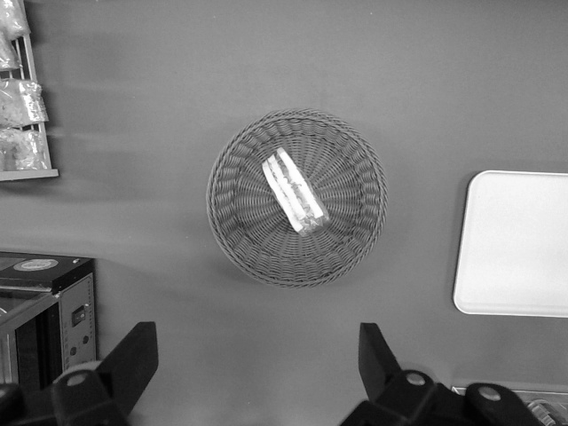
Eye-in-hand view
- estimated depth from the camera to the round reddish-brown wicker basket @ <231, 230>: 58.5 cm
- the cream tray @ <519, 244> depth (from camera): 61.9 cm
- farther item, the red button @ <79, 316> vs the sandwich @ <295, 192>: the red button
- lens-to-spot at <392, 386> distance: 10.1 cm
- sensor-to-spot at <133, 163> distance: 59.8 cm
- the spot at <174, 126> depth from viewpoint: 58.6 cm
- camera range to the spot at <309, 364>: 66.7 cm
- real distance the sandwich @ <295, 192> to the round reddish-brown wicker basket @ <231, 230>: 14.8 cm
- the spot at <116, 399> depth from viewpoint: 11.4 cm
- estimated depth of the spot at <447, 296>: 64.0 cm
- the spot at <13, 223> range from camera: 61.8 cm
